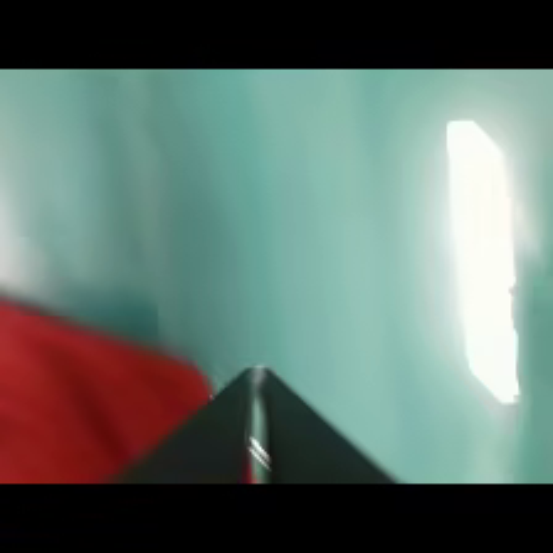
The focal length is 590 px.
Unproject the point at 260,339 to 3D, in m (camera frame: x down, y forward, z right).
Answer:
(0.030, 0.335, 0.002)

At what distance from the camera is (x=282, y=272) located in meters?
0.336

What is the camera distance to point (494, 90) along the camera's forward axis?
0.371 m

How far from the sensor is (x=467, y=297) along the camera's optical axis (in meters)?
0.375

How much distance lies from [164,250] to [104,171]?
50mm

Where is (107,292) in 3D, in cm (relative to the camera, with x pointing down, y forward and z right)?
(0.3, 30.7, -7.8)

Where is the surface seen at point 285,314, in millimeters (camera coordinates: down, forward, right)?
(16, 338, 16)

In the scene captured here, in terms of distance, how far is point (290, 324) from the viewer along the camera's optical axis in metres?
0.339

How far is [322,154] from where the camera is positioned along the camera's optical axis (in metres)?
0.338

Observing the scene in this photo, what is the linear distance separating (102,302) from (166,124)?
9.8 cm

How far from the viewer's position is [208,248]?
322mm

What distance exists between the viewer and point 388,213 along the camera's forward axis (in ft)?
1.164

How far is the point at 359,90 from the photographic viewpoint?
1.118ft

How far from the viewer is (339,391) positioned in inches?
13.84

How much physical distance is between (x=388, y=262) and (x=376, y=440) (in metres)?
0.108

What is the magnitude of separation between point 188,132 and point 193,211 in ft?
0.136

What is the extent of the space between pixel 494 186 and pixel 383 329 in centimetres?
11.8

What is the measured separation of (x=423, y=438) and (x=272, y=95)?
226mm
